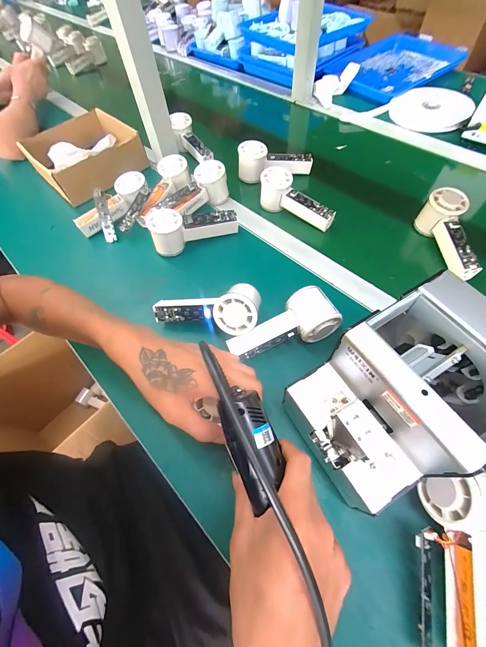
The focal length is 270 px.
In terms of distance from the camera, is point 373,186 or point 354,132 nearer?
point 373,186

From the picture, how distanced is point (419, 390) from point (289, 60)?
0.932m

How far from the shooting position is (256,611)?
169 mm

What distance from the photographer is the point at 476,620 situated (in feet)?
0.722

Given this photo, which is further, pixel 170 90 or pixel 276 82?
pixel 170 90

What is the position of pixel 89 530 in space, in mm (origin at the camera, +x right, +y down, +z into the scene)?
(-191, 257, 341)

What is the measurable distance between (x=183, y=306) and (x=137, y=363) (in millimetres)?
137

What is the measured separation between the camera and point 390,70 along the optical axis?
806 millimetres

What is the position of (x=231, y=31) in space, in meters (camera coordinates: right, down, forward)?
(-0.035, -0.906, 0.850)

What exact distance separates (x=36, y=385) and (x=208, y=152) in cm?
105.7

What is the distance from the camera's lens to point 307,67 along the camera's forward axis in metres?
0.703

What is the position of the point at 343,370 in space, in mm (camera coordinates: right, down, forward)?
(102, 47, 277)

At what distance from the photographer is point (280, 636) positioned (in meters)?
0.161

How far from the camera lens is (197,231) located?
0.468 m

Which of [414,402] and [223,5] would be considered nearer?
[414,402]

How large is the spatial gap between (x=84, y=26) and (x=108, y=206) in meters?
1.649

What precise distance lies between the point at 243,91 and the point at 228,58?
97mm

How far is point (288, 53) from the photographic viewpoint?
73.6 cm

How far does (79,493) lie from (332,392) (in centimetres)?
35.5

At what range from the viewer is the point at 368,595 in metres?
0.253

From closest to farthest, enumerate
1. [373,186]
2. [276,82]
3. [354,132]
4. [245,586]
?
[245,586], [373,186], [354,132], [276,82]

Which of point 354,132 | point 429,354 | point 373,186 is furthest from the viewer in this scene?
point 354,132

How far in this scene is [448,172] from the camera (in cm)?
66.4
